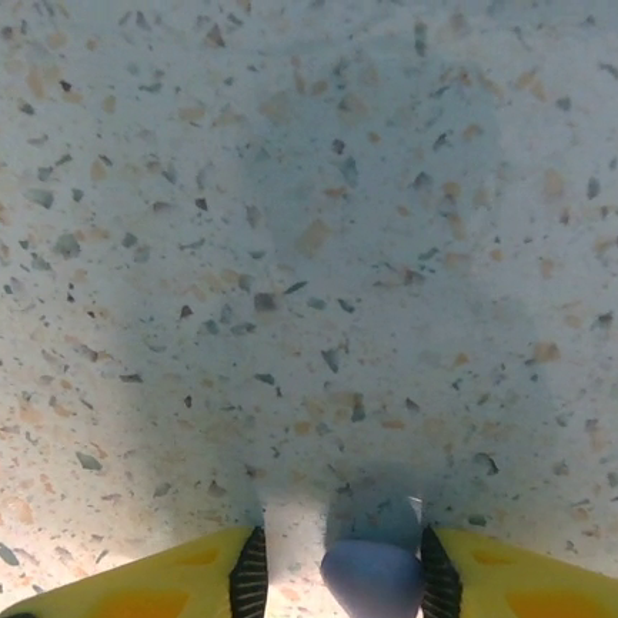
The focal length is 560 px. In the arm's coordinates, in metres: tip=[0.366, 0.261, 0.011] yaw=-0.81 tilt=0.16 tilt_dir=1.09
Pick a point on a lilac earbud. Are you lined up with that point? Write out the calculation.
Lilac earbud: at (371, 585)
Where the gripper would land: (342, 555)
Offset right in the picture ≈ 0.004 m
Offset up in the picture ≈ 0.002 m
Picture right, in the arm's axes = (cos(yaw), sin(yaw)) = (cos(-0.81), sin(-0.81)) = (0.689, -0.724)
Picture up, in the arm's axes = (-sin(yaw), cos(yaw)) = (0.724, 0.689)
Move = offset right * picture right + offset up * picture up = 0.004 * (0.689, -0.724) + 0.002 * (0.724, 0.689) = (0.004, -0.002) m
Goal = tip + move = (0.366, 0.261) + (0.004, -0.002) = (0.370, 0.259) m
Length of the move = sqrt(0.004^2 + (-0.002)^2) = 0.004 m
Lined up (within 0.02 m)? 0.004 < 0.02, so yes
